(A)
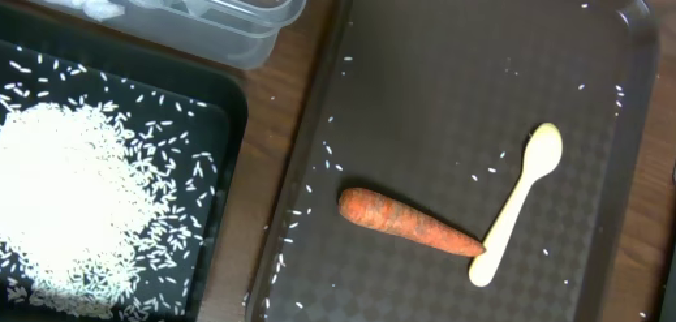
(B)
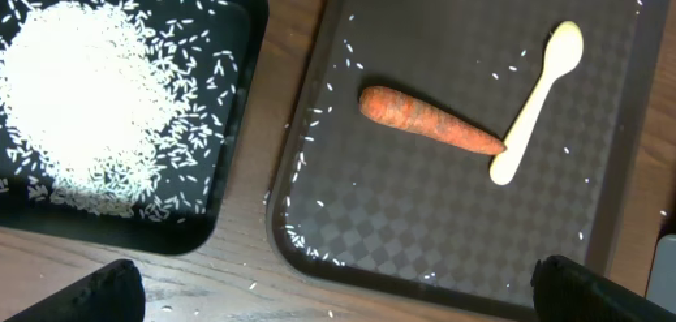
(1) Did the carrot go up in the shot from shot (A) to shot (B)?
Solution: yes
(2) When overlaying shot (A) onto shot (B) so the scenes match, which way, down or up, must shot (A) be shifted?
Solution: up
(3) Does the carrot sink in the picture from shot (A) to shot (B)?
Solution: no
